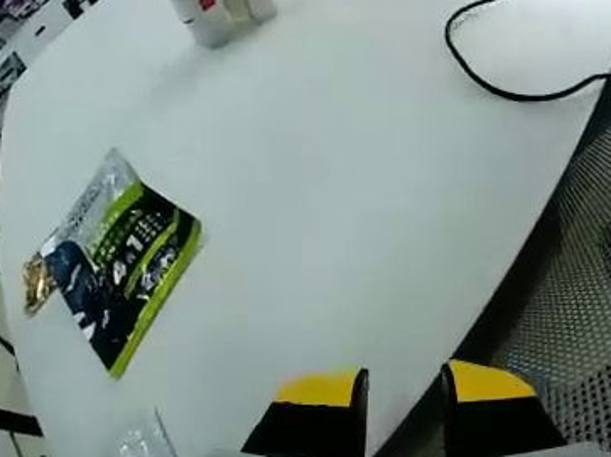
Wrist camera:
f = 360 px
Please determine how far apart the surface at [394, 93] and the surface at [154, 22] are.
[A] 9 inches
[B] 29 inches
[C] 16 inches
C

How far off is the surface at [154, 22] from whoever took this picture?
[A] 6 inches
[B] 10 inches
[C] 17 inches
C

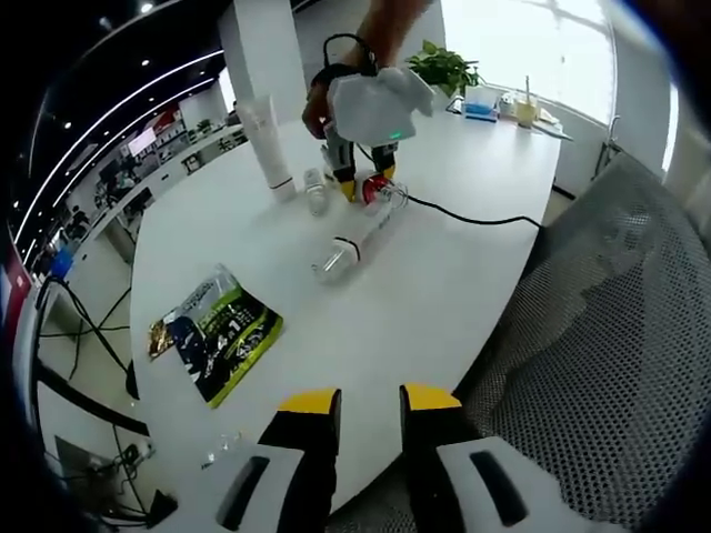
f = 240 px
Please determine how far apart the surface at [201, 211] and the surface at [432, 174] are.
[A] 2 inches
[B] 9 inches
[C] 5 inches
[D] 19 inches
D

How far off is the surface at [391, 368] from whoever took this picture?
[A] 22 inches
[B] 10 inches
[C] 15 inches
[D] 7 inches
D

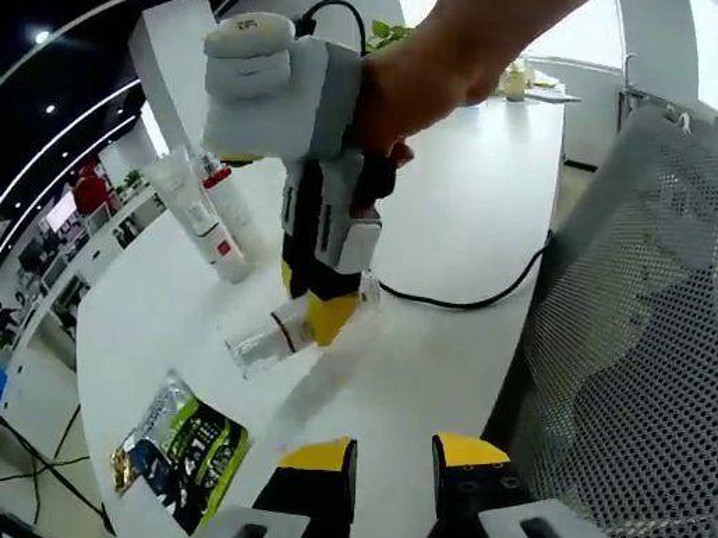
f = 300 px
Please determine how far apart the surface at [149, 367] and the surface at [628, 325] are.
[A] 18 inches
[B] 3 inches
[C] 10 inches
[D] 6 inches
A

How far off is the surface at [628, 325] from whoever took this picture?
[A] 9 inches
[B] 4 inches
B

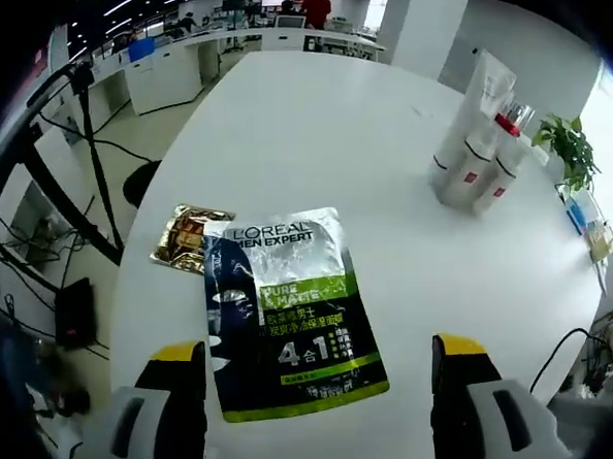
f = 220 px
Please determine how far apart the surface at [250, 318] and the surface at [323, 181] are.
[A] 12 inches
[B] 3 inches
[C] 1 inch
[D] 6 inches
D

How far off is the surface at [194, 108] from whoever took this picture?
[A] 48 inches
[B] 70 inches
B

